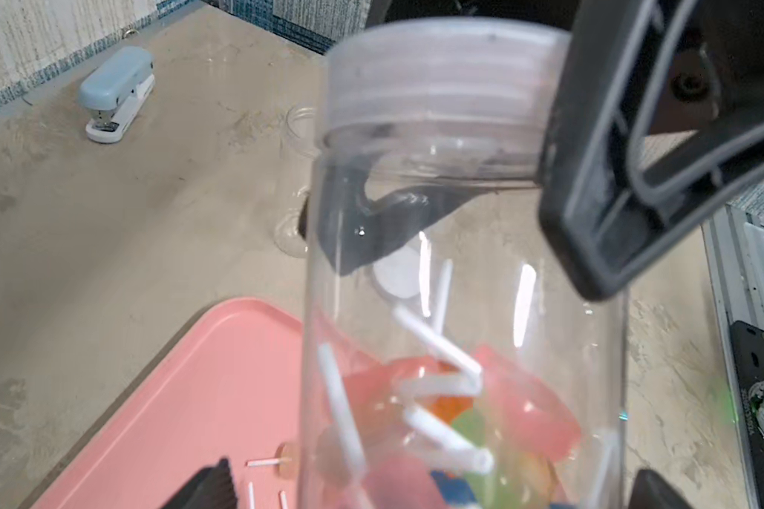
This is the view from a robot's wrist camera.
(1) Which is nearer in depth, the pink tray or the stapler?
Solution: The pink tray
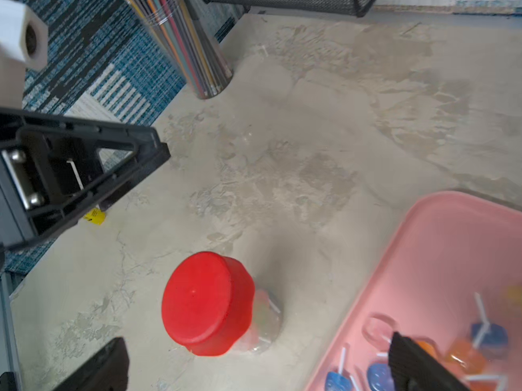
(2) Which is nearer in depth, the pink tray or the red lid?
Solution: The red lid
